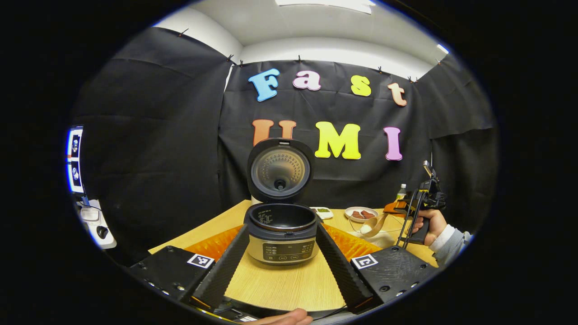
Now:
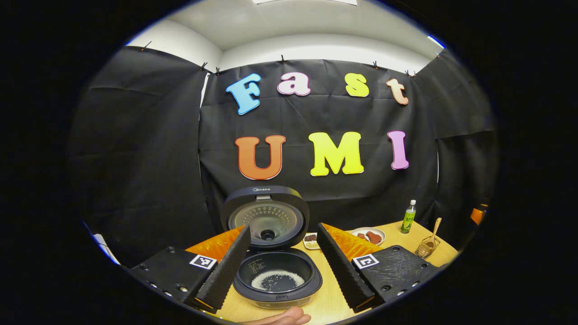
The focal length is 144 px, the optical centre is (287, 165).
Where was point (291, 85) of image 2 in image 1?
[305, 81]
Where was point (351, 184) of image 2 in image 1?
[348, 168]
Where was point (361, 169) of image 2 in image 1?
[358, 156]
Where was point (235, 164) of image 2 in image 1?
[250, 141]
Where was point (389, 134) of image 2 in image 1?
[385, 129]
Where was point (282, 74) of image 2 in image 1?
[298, 71]
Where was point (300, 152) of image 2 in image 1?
[308, 136]
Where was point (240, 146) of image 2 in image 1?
[256, 126]
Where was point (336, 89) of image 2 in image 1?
[342, 87]
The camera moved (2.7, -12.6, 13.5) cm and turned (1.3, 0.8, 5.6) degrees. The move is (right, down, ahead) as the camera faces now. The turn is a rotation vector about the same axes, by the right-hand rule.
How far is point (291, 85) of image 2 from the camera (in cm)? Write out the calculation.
Same point in image 1: (305, 81)
Lens distortion: too large to triangulate
Depth ~ 80.3 cm
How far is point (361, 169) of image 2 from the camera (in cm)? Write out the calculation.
Same point in image 1: (358, 156)
Lens distortion: too large to triangulate
Depth ~ 77.9 cm
